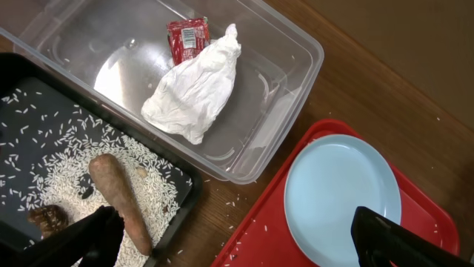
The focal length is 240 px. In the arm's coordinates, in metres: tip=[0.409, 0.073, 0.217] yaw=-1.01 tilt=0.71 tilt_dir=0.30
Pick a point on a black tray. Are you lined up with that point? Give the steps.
Black tray: at (188, 185)
Going straight down, the gripper lands at: (198, 198)
Gap right in the image ~ -0.014 m
Gap up in the image ~ 0.016 m
Image right, in the arm's axes = (cos(yaw), sin(yaw)) = (cos(-1.01), sin(-1.01)) = (0.532, -0.847)
Image up, in the arm's axes = (-sin(yaw), cos(yaw)) = (0.847, 0.532)
Move = gap right * image right + gap up * image up = -0.014 * (0.532, -0.847) + 0.016 * (0.847, 0.532) = (0.006, 0.020) m
Goal = tip + move = (0.409, 0.073) + (0.006, 0.020) = (0.415, 0.093) m
Length of the move = sqrt(0.006**2 + 0.020**2) = 0.021 m
Lined up (within 0.02 m)? 0.021 >= 0.02, so no
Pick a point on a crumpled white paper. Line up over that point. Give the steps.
Crumpled white paper: at (197, 84)
Going straight down, the gripper lands at: (198, 198)
Gap right in the image ~ -0.010 m
Gap up in the image ~ 0.137 m
Image right, in the arm's axes = (cos(yaw), sin(yaw)) = (cos(-1.01), sin(-1.01)) = (0.532, -0.847)
Image up, in the arm's axes = (-sin(yaw), cos(yaw)) = (0.847, 0.532)
Move = gap right * image right + gap up * image up = -0.010 * (0.532, -0.847) + 0.137 * (0.847, 0.532) = (0.111, 0.081) m
Goal = tip + move = (0.409, 0.073) + (0.111, 0.081) = (0.520, 0.154) m
Length of the move = sqrt(0.111**2 + 0.081**2) = 0.137 m
Lined up before the move (within 0.02 m)? 0.137 >= 0.02, so no
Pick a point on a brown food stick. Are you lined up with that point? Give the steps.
Brown food stick: at (118, 196)
Going straight down, the gripper lands at: (198, 198)
Gap right in the image ~ -0.090 m
Gap up in the image ~ 0.002 m
Image right, in the arm's axes = (cos(yaw), sin(yaw)) = (cos(-1.01), sin(-1.01)) = (0.532, -0.847)
Image up, in the arm's axes = (-sin(yaw), cos(yaw)) = (0.847, 0.532)
Move = gap right * image right + gap up * image up = -0.090 * (0.532, -0.847) + 0.002 * (0.847, 0.532) = (-0.046, 0.077) m
Goal = tip + move = (0.409, 0.073) + (-0.046, 0.077) = (0.363, 0.150) m
Length of the move = sqrt((-0.046)**2 + 0.077**2) = 0.090 m
Lined up (within 0.02 m)? 0.090 >= 0.02, so no
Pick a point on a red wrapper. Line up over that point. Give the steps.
Red wrapper: at (187, 38)
Going straight down, the gripper lands at: (198, 198)
Gap right in the image ~ -0.026 m
Gap up in the image ~ 0.204 m
Image right, in the arm's axes = (cos(yaw), sin(yaw)) = (cos(-1.01), sin(-1.01)) = (0.532, -0.847)
Image up, in the arm's axes = (-sin(yaw), cos(yaw)) = (0.847, 0.532)
Move = gap right * image right + gap up * image up = -0.026 * (0.532, -0.847) + 0.204 * (0.847, 0.532) = (0.159, 0.131) m
Goal = tip + move = (0.409, 0.073) + (0.159, 0.131) = (0.568, 0.204) m
Length of the move = sqrt(0.159**2 + 0.131**2) = 0.206 m
Lined up before the move (within 0.02 m)? 0.206 >= 0.02, so no
